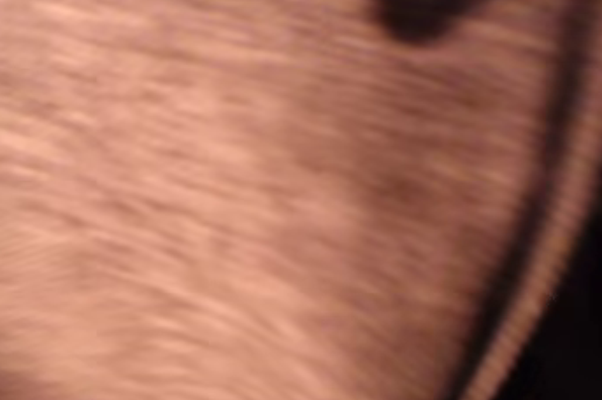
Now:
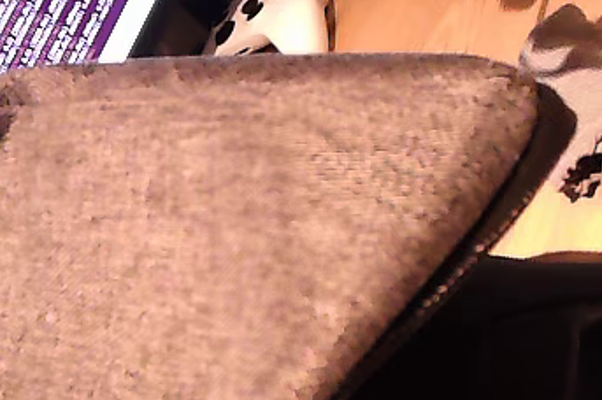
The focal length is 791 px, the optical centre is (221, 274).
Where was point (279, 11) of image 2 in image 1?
out of view
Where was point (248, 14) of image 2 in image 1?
out of view
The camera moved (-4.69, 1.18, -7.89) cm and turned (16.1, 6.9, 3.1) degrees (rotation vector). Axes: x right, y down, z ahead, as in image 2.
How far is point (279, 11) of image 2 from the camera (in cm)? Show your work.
In image 1: out of view, so can't triangulate
Depth ≈ 63.0 cm
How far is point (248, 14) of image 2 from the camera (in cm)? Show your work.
In image 1: out of view, so can't triangulate
Depth ≈ 66.5 cm
